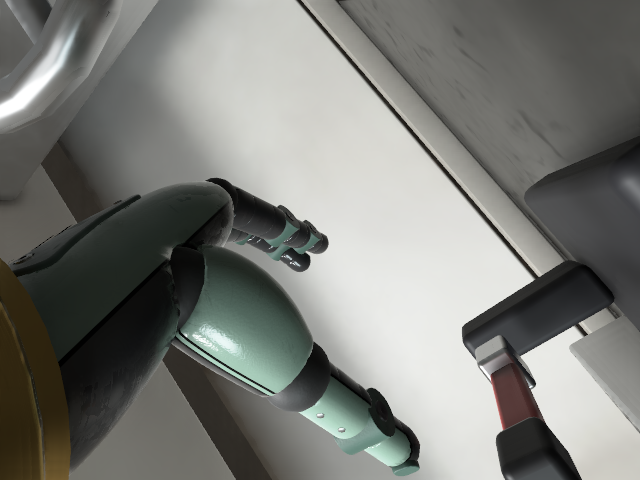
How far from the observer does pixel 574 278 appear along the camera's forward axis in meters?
0.224

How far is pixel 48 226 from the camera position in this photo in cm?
75.5

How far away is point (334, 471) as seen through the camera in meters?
0.755

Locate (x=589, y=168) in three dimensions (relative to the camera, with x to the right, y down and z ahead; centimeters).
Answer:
(10.5, -2.8, 13.9)

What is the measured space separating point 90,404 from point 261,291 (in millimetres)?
37

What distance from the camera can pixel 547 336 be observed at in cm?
23.1

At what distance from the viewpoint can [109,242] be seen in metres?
0.067

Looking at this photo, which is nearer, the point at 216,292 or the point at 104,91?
the point at 216,292

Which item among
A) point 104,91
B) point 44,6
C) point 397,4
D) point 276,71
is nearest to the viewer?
point 44,6

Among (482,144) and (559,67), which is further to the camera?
(482,144)

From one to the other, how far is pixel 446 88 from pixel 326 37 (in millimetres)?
415

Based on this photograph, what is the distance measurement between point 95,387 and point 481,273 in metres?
0.662

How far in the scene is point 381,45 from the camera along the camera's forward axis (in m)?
0.533

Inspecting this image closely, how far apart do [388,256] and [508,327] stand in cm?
45.0

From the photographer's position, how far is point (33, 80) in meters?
0.117

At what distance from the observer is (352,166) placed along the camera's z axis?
27.56 inches

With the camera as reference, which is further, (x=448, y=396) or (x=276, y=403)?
(x=448, y=396)

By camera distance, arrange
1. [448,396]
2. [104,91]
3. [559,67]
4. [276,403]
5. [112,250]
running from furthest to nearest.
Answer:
[104,91] → [448,396] → [559,67] → [276,403] → [112,250]

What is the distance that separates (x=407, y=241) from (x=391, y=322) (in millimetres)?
160

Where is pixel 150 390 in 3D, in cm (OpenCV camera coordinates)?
(-32.8, 29.1, 69.5)

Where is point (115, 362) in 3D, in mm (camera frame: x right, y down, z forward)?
(-32, 19, 56)

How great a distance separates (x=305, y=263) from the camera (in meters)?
0.186
